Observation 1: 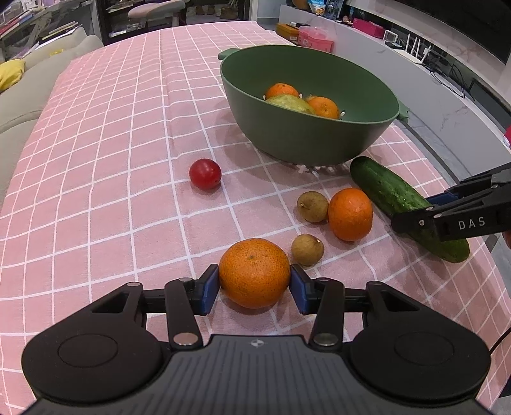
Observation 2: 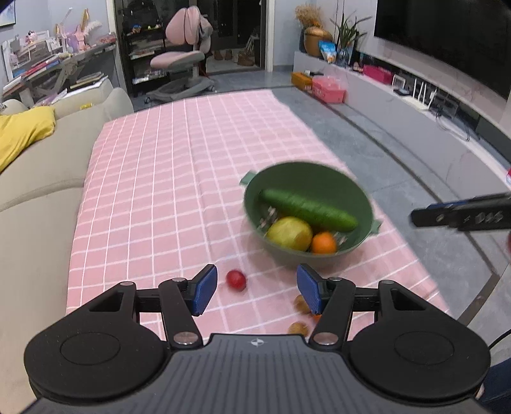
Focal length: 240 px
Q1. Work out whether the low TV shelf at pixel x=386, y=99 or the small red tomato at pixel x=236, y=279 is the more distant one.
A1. The low TV shelf

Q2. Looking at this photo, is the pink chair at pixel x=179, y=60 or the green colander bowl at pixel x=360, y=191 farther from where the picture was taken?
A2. The pink chair

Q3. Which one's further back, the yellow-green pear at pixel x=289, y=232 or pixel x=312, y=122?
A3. Pixel x=312, y=122

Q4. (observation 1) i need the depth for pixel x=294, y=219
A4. 207 millimeters

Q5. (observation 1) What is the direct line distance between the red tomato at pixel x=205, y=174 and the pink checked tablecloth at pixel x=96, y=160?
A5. 153 millimeters

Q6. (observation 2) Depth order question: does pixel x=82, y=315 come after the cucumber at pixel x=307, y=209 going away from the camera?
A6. No

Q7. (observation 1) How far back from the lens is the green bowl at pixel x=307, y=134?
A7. 183 millimeters

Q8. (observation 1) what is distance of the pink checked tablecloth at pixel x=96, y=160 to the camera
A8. 233 millimeters

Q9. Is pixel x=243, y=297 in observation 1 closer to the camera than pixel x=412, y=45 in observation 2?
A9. Yes

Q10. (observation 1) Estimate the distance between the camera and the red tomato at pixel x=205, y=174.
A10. 204 millimeters

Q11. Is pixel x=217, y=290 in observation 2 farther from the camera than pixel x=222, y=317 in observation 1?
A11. Yes

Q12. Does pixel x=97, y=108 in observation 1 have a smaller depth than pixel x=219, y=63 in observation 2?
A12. Yes

